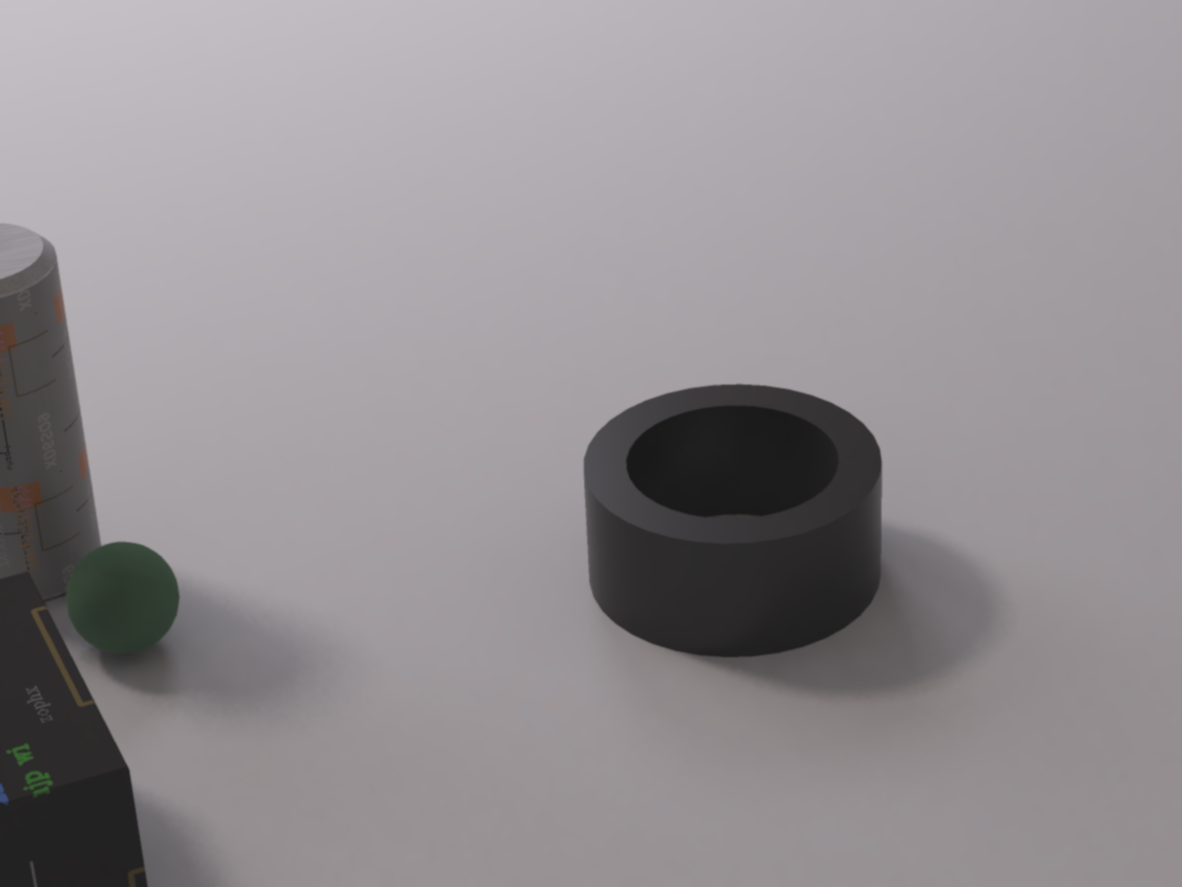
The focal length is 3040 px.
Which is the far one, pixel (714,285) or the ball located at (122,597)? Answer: pixel (714,285)
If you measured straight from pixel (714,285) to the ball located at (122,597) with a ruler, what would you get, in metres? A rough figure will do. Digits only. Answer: 0.3
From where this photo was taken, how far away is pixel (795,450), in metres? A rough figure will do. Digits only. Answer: 1.1
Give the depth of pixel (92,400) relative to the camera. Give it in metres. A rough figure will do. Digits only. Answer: 1.2
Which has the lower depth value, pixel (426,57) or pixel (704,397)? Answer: pixel (704,397)
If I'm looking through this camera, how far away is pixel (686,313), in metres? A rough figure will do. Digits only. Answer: 1.3
